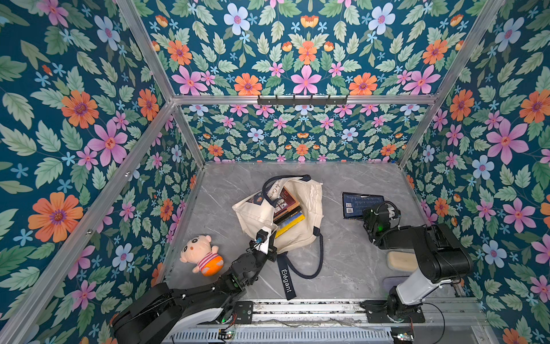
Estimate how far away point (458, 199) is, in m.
0.868
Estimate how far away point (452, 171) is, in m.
0.894
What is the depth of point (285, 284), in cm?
81.6
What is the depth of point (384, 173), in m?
1.193
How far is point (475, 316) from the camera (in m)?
0.743
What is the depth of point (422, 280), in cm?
53.7
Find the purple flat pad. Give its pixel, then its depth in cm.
(388, 282), 78.7 cm
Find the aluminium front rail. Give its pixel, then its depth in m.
(444, 320), 0.693 m
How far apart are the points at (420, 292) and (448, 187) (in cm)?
56.1
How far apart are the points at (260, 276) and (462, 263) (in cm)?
65.3
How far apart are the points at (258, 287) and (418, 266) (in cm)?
56.7
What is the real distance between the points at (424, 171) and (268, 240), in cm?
88.0
